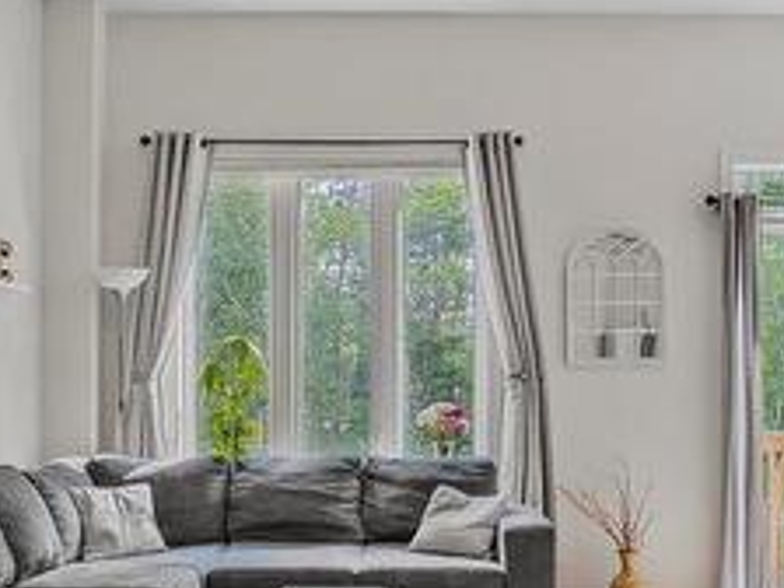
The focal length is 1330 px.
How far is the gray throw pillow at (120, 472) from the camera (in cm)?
615.6
